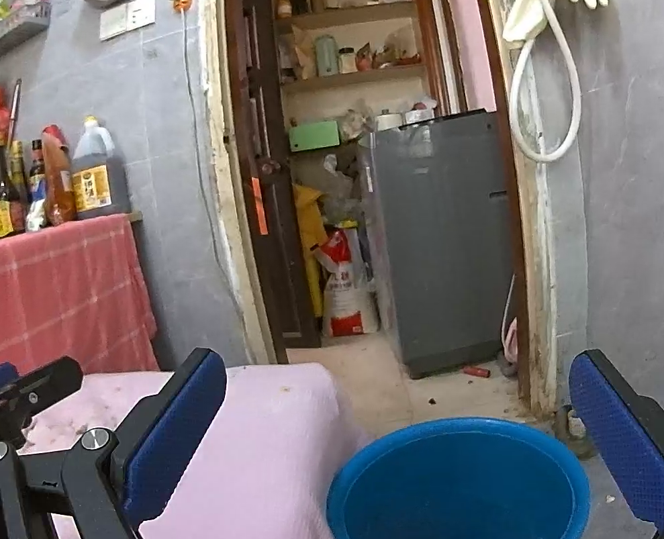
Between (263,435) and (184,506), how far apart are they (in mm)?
117

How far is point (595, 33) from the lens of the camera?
60.8 cm

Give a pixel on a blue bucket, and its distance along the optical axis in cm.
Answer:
(456, 515), 49.7 cm

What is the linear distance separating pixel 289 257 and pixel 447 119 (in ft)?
2.878

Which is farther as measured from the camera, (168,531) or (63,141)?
(63,141)

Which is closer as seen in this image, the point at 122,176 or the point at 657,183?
the point at 657,183

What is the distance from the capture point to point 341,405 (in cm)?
51.5

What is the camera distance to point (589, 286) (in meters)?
0.871

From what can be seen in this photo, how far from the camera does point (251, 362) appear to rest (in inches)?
39.04

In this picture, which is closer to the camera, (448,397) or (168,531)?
(168,531)

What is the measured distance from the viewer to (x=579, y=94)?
683 millimetres

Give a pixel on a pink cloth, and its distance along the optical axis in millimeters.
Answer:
(256, 508), 291 millimeters

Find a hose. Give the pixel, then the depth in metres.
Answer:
(573, 77), 0.668 metres

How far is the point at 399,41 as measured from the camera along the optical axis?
198.9 cm

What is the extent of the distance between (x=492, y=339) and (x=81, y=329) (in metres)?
1.231

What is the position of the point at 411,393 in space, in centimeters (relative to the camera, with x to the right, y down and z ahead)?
(25.3, 41.7, 131.8)

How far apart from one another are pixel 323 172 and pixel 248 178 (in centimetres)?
92.2

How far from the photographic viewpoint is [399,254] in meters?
1.280

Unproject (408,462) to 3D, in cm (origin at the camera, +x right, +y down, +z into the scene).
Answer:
(8.8, 24.6, 47.6)

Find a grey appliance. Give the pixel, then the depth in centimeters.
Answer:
[443,241], 126.9 centimeters

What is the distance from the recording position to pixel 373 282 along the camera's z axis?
1.888m
